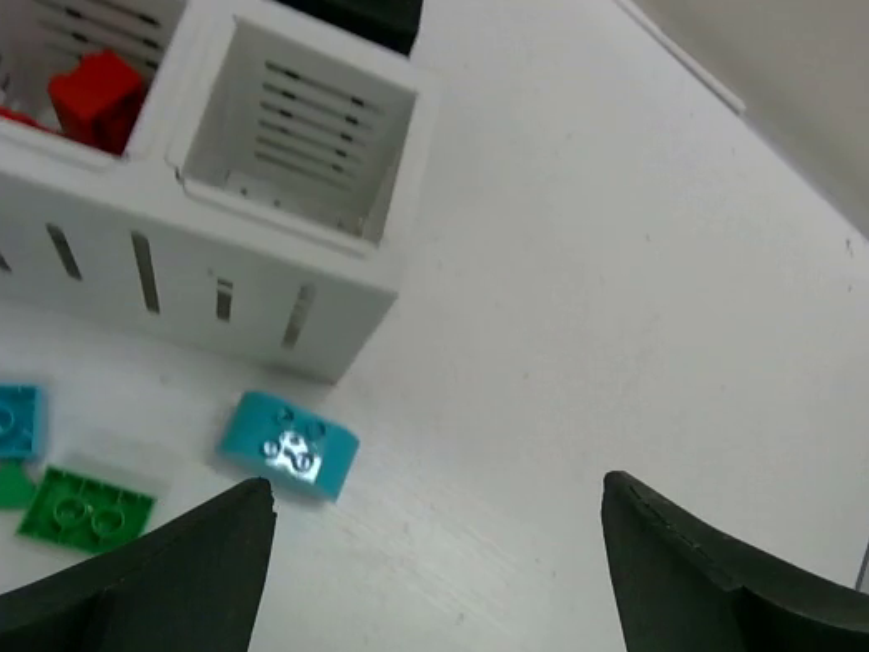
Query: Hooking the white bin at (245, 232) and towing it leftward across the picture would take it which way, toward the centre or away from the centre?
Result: away from the centre
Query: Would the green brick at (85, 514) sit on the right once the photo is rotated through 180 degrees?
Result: yes
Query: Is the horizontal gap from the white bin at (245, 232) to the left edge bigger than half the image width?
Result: no
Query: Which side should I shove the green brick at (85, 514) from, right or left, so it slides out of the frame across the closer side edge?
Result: right
